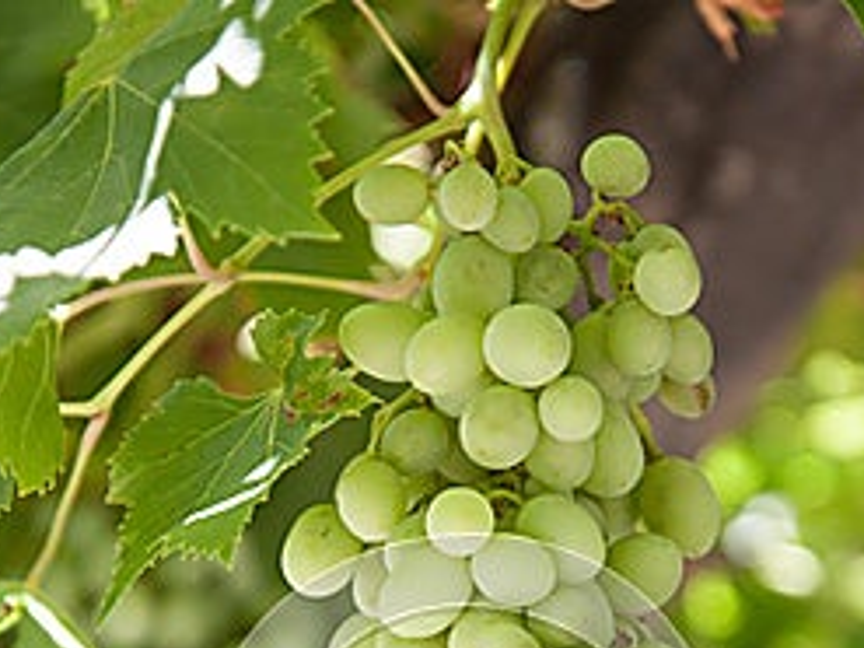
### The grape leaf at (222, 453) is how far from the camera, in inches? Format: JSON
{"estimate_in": 33.5}

